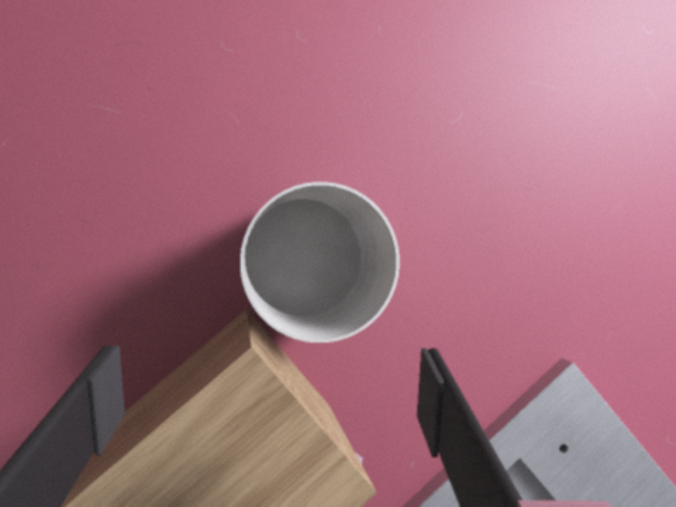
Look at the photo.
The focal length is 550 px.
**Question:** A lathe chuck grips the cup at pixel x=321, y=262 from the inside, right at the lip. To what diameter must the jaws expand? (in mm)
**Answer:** 60

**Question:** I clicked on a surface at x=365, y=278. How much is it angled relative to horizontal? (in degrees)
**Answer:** 88

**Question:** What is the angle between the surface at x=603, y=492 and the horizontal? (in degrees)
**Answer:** 0

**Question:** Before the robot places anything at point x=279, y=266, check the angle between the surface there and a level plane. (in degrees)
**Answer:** 0

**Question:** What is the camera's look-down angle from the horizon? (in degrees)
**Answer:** 80

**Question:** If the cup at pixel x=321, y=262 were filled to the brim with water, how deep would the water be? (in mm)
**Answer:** 59

